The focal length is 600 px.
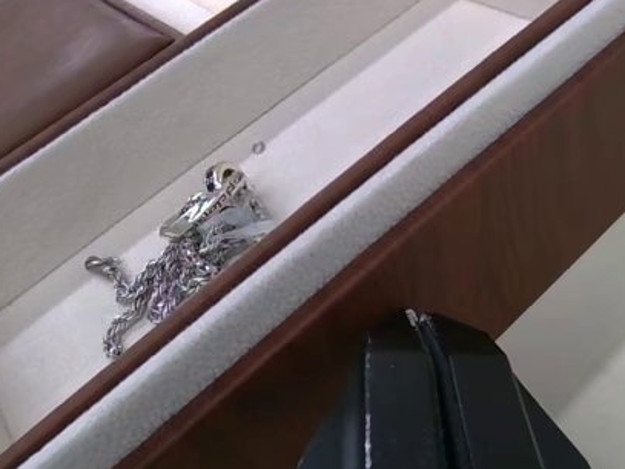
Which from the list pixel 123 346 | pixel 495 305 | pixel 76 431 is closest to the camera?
pixel 76 431

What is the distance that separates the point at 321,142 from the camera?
16.1cm

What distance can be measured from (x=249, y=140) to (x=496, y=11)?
0.261ft

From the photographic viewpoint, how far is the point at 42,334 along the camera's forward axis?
0.491 feet

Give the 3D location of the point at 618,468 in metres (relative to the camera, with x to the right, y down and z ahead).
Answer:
(0.057, 0.044, 0.104)

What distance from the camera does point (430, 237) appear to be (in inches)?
3.69

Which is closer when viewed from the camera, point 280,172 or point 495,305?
point 495,305

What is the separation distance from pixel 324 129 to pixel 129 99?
0.05 meters

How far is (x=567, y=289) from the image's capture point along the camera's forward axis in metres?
0.13

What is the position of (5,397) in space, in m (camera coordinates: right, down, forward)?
(-0.071, 0.038, 0.142)

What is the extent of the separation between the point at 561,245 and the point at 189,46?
103 mm

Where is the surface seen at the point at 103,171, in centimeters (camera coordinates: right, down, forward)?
(-5.3, -1.6, 16.0)

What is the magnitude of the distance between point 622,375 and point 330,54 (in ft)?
0.39

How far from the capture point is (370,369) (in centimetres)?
7.5

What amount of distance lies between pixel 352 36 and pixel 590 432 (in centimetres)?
12.7

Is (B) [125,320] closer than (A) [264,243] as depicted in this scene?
No

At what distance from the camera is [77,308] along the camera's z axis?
151 millimetres

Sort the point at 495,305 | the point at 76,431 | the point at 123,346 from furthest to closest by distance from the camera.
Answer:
the point at 123,346
the point at 495,305
the point at 76,431

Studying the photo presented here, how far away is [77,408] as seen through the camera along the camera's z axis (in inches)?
3.15

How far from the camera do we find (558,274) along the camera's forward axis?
0.435 feet

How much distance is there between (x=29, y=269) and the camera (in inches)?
6.20

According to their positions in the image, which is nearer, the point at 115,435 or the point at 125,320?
the point at 115,435

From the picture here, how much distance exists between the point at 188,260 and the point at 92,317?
0.091 ft
